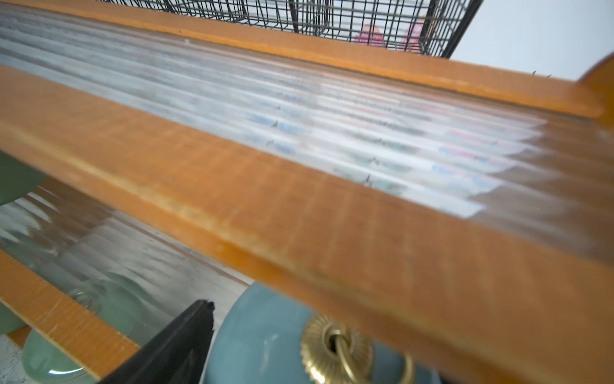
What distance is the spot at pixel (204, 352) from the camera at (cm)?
8.9 centimeters.
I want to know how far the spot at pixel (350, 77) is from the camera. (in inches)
3.6 inches.
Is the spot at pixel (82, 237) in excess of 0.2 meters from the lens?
Yes.
